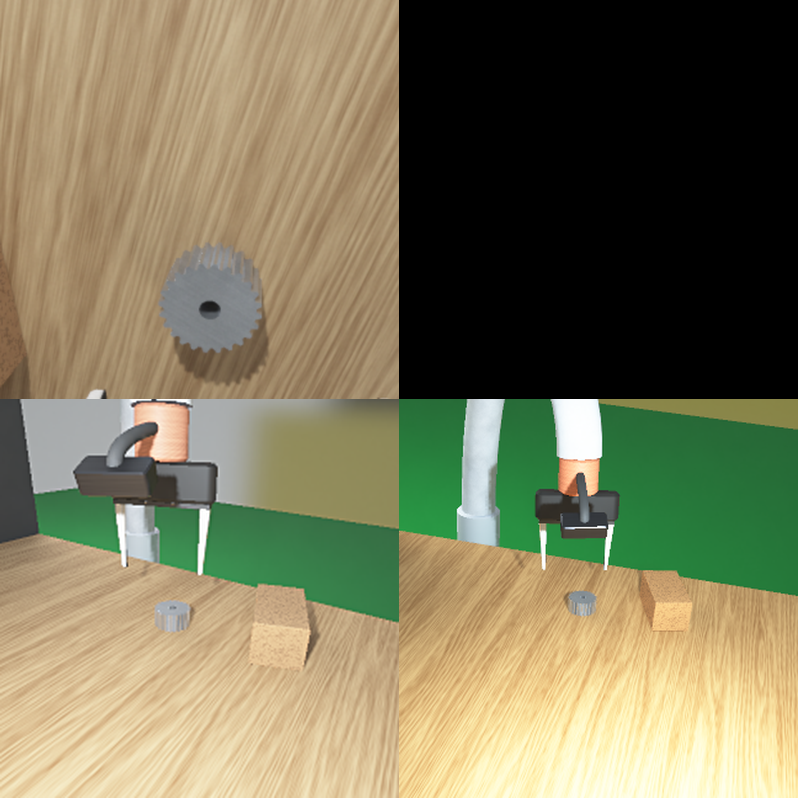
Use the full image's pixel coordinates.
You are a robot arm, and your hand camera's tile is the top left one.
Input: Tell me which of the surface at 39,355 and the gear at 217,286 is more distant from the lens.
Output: Farther: the surface at 39,355
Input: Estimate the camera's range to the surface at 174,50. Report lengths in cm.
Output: Somewhere near 18 cm.
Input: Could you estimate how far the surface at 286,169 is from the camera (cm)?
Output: Maybe 19 cm.
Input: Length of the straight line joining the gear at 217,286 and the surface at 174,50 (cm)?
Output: Around 10 cm.
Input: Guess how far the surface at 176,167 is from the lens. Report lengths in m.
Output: 0.20 m from the camera.
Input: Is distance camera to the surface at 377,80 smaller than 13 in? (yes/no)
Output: yes
